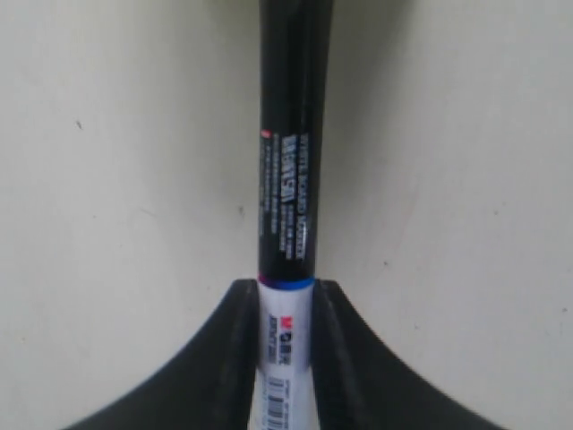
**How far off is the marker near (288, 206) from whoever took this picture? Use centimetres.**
9.4 cm

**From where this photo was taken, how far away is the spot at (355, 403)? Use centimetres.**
6.5 cm

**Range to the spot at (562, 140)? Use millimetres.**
108 mm

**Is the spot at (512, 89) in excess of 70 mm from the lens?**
yes

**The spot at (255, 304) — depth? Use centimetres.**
10.2 cm

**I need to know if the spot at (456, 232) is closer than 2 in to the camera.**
no

